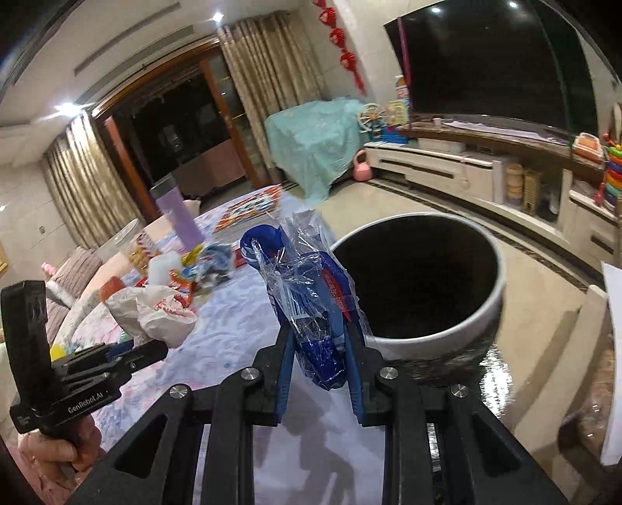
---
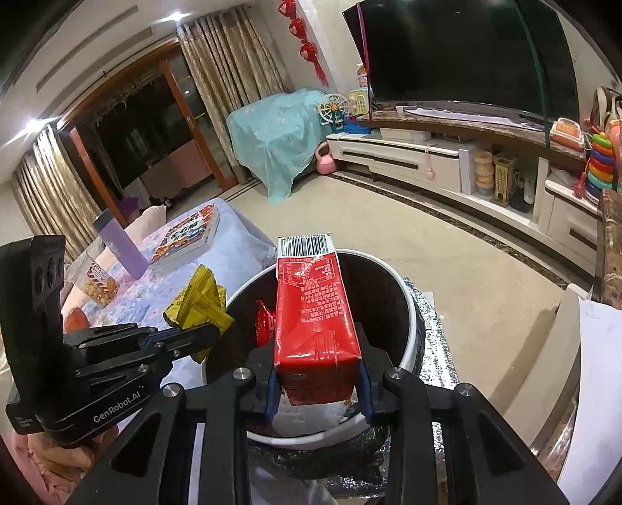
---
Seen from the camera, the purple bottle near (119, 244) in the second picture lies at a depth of 16.8 inches.
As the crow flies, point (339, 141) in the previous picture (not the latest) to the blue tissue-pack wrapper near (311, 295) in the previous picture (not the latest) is 75.1 inches.
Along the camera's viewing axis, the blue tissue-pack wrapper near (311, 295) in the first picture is 4.7 inches out.
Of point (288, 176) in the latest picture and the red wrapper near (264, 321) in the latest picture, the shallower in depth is the red wrapper near (264, 321) in the latest picture.
